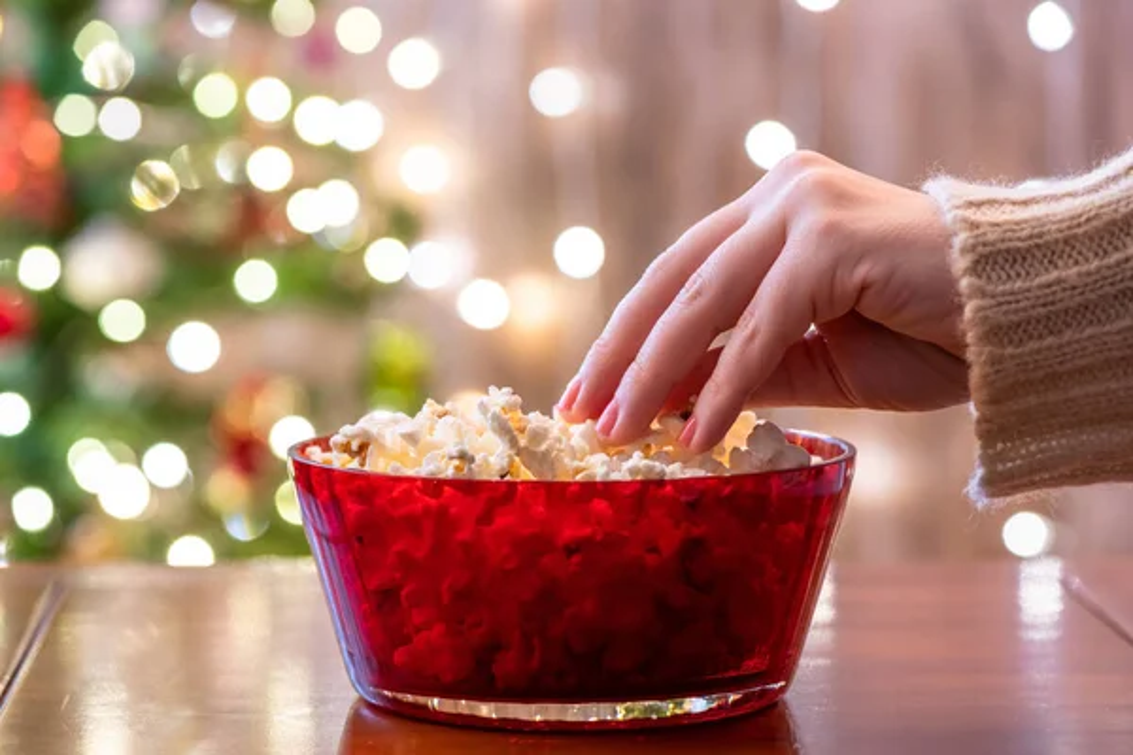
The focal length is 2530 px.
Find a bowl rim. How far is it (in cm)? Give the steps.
Position in the image: (843, 457)
Endpoints: (293, 469), (854, 457)
Apparent size = sqrt((854 - 293)**2 + (469 - 457)**2) = 561 px
Real size ~ 20.0 cm
Depth = focal length * real size / apparent size = 2530 * 20.0 / 561 = 90.2 cm
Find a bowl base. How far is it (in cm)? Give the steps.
Position in the image: (582, 708)
Endpoints: (374, 704), (782, 693)
Apparent size = sqrt((782 - 374)**2 + (704 - 693)**2) = 408 px
Real size ~ 13.8 cm
Depth = focal length * real size / apparent size = 2530 * 13.8 / 408 = 85.6 cm
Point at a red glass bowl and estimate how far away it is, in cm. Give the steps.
Position in the image: (574, 591)
Endpoints: (325, 591), (820, 584)
Apparent size = sqrt((820 - 325)**2 + (591 - 584)**2) = 495 px
Real size ~ 16.6 cm
Depth = focal length * real size / apparent size = 2530 * 16.6 / 495 = 84.8 cm
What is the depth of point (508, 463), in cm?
85.8
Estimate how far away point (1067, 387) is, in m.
0.895
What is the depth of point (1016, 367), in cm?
88.6
